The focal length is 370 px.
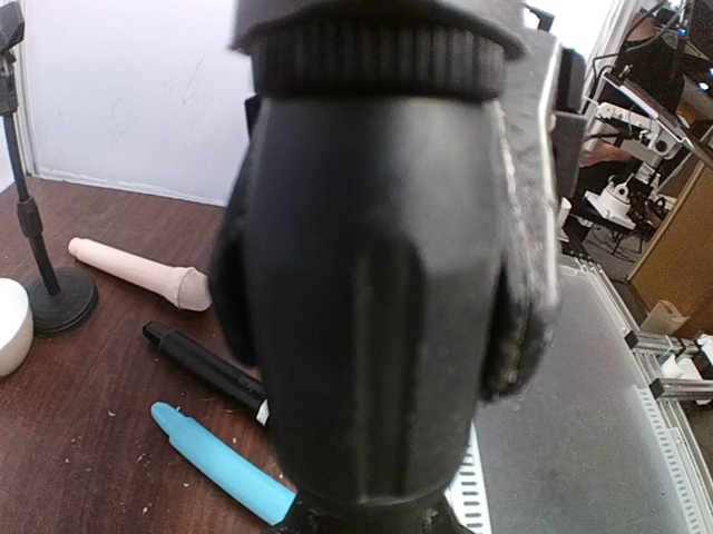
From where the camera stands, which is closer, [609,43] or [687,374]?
[609,43]

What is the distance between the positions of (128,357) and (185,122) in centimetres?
41.6

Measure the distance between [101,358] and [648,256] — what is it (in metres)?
3.348

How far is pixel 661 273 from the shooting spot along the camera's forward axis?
224.4 centimetres

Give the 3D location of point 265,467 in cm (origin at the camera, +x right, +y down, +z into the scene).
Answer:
(-9.1, 17.2, 30.3)

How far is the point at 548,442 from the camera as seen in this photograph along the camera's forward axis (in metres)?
0.386

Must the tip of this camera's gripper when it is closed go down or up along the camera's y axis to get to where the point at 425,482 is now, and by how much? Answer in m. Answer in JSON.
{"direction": "up", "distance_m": 0.018}

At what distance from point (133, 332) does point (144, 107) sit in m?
0.413

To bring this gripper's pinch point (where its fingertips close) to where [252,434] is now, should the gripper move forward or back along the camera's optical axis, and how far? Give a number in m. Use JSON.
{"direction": "forward", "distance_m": 0.231}

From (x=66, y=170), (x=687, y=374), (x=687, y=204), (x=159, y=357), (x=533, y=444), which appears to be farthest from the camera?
(x=687, y=204)

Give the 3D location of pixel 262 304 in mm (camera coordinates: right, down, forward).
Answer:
(-14, 4, 51)

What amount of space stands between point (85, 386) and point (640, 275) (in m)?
3.328

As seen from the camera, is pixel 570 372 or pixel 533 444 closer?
pixel 533 444

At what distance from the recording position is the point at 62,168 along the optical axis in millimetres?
583

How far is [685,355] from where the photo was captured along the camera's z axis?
0.569 m

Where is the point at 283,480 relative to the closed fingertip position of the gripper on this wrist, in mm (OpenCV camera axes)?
(-76, 129, 206)

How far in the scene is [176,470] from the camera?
10.81 inches

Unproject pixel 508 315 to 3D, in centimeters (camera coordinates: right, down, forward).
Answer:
(2.0, 0.5, 4.9)

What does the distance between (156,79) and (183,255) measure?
0.318 m

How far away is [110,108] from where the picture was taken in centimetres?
52.3

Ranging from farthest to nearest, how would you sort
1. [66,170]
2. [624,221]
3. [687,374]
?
[624,221]
[66,170]
[687,374]

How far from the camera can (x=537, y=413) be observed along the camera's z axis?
417mm

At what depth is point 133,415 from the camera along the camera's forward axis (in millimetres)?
297

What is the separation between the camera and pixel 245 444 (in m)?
0.314

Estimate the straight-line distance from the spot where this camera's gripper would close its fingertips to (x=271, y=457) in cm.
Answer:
26.3

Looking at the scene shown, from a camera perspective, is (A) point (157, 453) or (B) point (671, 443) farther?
(B) point (671, 443)

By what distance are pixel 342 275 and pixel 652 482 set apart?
575 mm
